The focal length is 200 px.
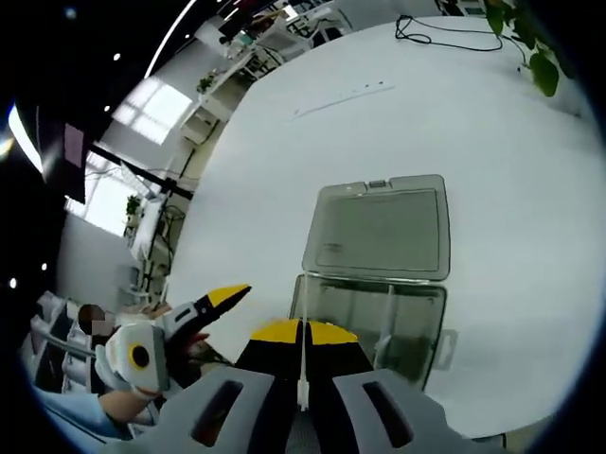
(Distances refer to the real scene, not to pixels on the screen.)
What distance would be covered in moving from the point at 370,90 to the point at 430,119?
16.7 cm

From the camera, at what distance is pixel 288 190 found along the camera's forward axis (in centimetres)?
35.9

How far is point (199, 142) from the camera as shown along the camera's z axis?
153.65 inches

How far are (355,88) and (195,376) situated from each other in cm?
58.5

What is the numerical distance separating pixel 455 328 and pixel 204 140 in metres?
4.946

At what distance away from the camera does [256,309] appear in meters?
0.310

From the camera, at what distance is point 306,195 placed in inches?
12.88

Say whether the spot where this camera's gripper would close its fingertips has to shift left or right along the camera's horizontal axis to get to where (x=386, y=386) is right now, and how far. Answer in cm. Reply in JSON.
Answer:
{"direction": "right", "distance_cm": 2.5}

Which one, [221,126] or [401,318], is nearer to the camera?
[401,318]

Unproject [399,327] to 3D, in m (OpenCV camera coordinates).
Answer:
(0.102, 0.103, 0.180)

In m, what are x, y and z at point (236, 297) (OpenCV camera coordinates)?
(-0.072, 0.070, 0.198)

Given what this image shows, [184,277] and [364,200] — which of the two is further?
[184,277]

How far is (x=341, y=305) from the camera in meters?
0.229

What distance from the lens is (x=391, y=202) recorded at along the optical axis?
0.693ft

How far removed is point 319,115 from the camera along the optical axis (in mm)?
390

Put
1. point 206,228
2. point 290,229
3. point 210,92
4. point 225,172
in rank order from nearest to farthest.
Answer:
1. point 290,229
2. point 206,228
3. point 225,172
4. point 210,92

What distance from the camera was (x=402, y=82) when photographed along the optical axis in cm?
28.3

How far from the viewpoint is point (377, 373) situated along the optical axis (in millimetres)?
59

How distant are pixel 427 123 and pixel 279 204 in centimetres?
29.1

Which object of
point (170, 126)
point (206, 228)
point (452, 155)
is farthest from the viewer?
point (170, 126)

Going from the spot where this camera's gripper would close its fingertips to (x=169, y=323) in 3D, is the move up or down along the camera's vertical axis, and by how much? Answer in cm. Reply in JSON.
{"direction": "down", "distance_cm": 4.4}

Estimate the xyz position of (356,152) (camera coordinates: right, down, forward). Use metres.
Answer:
(0.084, -0.126, 0.295)

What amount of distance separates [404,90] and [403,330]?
39.7cm

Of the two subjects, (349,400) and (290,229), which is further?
(290,229)

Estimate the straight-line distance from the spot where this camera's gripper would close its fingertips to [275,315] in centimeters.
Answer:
17.7

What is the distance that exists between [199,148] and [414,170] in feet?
16.467

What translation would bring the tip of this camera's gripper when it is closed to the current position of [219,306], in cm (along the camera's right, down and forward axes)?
(-9.3, 1.8, 6.2)
